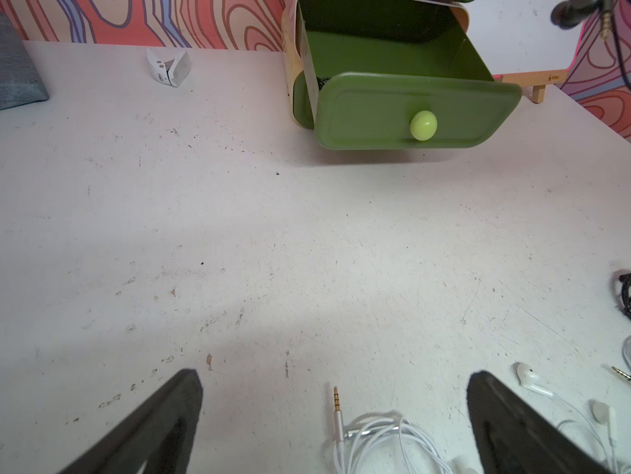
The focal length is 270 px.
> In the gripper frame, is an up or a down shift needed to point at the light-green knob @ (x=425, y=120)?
Shift up.
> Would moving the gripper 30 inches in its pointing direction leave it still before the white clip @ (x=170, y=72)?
No.
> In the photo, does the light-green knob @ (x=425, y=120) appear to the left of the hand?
No.
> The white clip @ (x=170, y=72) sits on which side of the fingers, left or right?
Easy: left.
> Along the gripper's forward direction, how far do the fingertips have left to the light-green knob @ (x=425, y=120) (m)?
0.191 meters in the pointing direction.
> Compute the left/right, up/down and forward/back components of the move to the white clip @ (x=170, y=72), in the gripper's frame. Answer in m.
It's 0.227 meters to the left, 0.108 meters up and 0.346 meters forward in the gripper's frame.
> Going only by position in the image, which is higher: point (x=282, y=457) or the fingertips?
The fingertips are higher in the image.
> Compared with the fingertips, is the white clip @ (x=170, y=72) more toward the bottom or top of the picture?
The white clip @ (x=170, y=72) is closer to the top edge than the fingertips.
